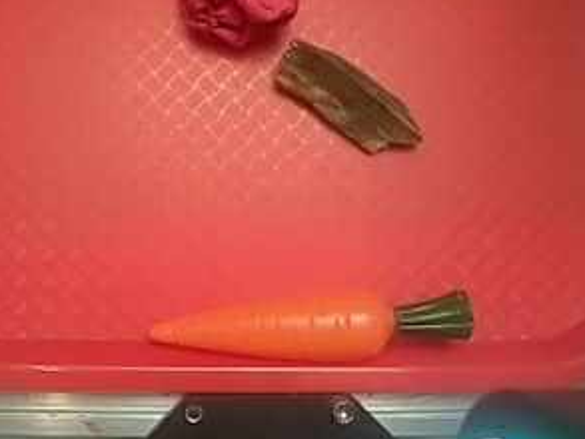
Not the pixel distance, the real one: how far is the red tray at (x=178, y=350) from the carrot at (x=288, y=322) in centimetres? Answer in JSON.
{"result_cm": 4.8}

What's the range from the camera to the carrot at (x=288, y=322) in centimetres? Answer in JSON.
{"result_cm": 26.4}

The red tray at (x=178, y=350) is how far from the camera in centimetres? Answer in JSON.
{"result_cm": 27.1}

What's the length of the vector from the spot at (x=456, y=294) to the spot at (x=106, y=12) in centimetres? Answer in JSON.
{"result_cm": 19.1}

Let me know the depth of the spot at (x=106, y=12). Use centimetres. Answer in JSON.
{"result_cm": 28.1}

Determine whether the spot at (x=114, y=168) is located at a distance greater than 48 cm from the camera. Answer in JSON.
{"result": false}

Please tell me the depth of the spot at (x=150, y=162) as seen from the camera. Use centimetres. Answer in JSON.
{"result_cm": 28.0}

